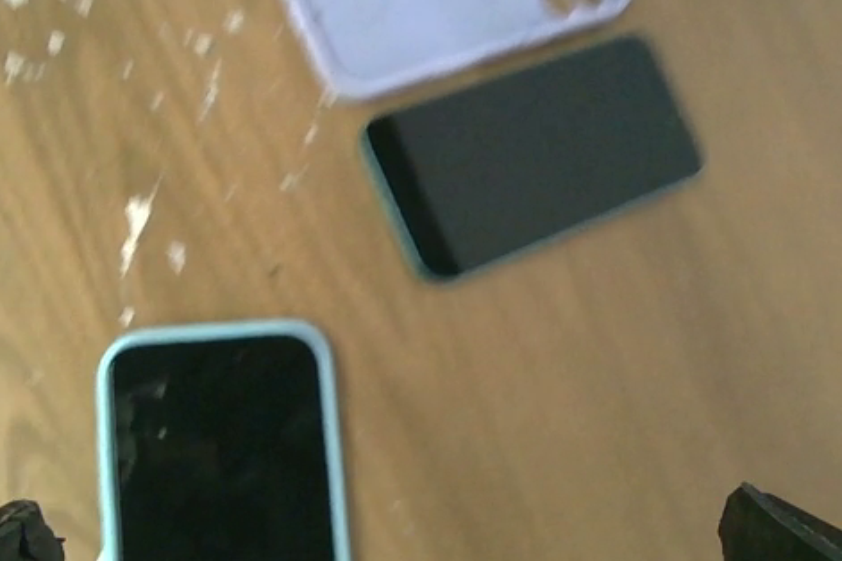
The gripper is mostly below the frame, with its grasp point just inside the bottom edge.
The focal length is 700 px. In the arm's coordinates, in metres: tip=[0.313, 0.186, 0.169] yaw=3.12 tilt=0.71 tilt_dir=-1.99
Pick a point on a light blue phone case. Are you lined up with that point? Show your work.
Light blue phone case: pixel (301, 329)
Spot straight below the gripper: (257, 475)
Offset right in the image ≈ 0.014 m
Offset up in the image ≈ 0.049 m
Image right, in the arm's axes = (cos(yaw), sin(yaw)) = (cos(3.12), sin(3.12)) = (-1.000, 0.022)
Image up, in the arm's axes = (-sin(yaw), cos(yaw)) = (-0.022, -1.000)
Move = offset right × image right + offset up × image up = 0.014 × (-1.000, 0.022) + 0.049 × (-0.022, -1.000) = (-0.015, -0.049) m
New position = tip + move = (0.313, 0.186) + (-0.015, -0.049) = (0.298, 0.137) m
Distance to move = √((-0.015)² + (-0.049)²) = 0.051 m
Lined up (within 0.02 m)? 0.051 ≥ 0.02, so no
